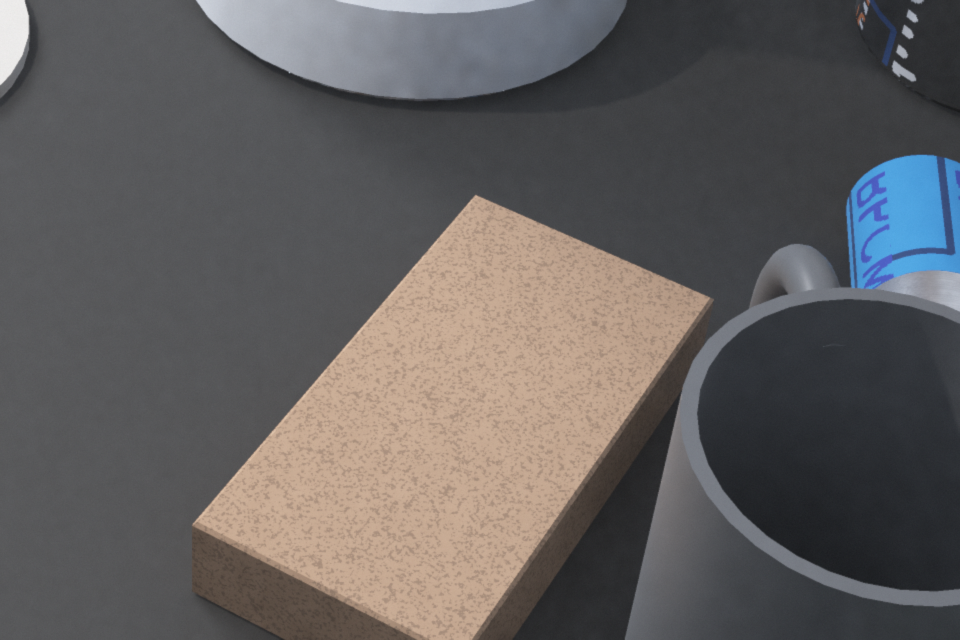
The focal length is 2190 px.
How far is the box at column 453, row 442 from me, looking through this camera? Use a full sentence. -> Measured from the camera, the box at column 453, row 442 is 44.7 cm away.
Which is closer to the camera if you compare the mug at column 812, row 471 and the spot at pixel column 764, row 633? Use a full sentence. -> Checking the mug at column 812, row 471 against the spot at pixel column 764, row 633, the one with less depth is the spot at pixel column 764, row 633.
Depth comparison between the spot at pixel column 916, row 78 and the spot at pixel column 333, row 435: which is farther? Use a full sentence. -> Of the spot at pixel column 916, row 78 and the spot at pixel column 333, row 435, the more distant from the viewpoint is the spot at pixel column 916, row 78.
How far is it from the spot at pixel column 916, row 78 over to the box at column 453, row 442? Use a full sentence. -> The estimated distance from the box at column 453, row 442 to the spot at pixel column 916, row 78 is 19.2 cm.
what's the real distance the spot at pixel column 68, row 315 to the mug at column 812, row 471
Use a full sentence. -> The Euclidean distance from the spot at pixel column 68, row 315 to the mug at column 812, row 471 measures 17.2 cm.
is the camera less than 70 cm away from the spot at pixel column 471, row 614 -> Yep
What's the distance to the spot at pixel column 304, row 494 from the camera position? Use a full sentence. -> The distance from the camera to the spot at pixel column 304, row 494 is 43.4 cm.
